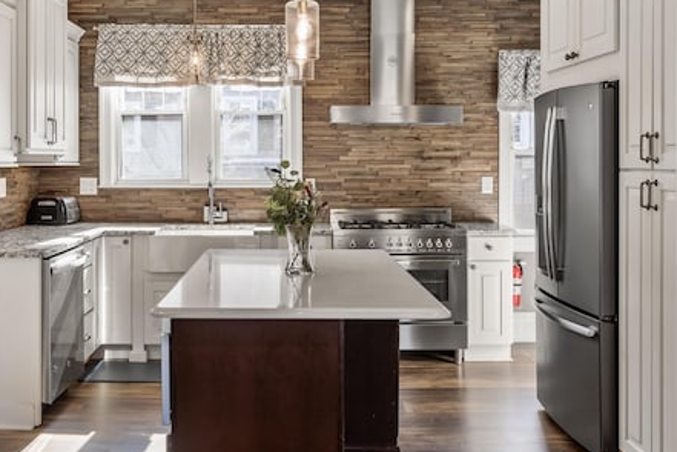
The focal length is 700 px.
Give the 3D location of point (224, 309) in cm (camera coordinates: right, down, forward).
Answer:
(-35, 26, 213)

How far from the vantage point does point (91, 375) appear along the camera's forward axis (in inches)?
173

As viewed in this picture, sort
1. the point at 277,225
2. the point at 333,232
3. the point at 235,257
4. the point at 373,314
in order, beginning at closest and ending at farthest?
the point at 373,314 < the point at 277,225 < the point at 235,257 < the point at 333,232

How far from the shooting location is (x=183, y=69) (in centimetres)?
498

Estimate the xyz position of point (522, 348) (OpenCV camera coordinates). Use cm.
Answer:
(135, 89, 527)

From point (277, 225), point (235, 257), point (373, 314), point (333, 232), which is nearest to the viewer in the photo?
point (373, 314)

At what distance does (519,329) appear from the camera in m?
5.39

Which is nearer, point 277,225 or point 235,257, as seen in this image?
point 277,225

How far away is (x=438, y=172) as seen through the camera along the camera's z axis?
528 centimetres

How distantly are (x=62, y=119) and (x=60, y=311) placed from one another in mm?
1454

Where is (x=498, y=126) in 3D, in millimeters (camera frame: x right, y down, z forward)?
(1200, -749, 5289)

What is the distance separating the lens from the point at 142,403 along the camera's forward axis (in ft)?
12.8

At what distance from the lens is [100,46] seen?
4.90 metres

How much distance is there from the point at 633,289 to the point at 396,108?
2.38 m

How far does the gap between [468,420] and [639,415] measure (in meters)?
0.98

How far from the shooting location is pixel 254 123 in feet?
17.1

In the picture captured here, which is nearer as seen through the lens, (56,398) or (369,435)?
(369,435)

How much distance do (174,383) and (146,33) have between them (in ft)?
11.1

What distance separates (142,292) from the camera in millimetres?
4659

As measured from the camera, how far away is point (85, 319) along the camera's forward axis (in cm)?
422

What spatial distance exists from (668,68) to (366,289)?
143 centimetres

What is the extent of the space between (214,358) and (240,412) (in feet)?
0.65

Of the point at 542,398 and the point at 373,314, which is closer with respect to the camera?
the point at 373,314
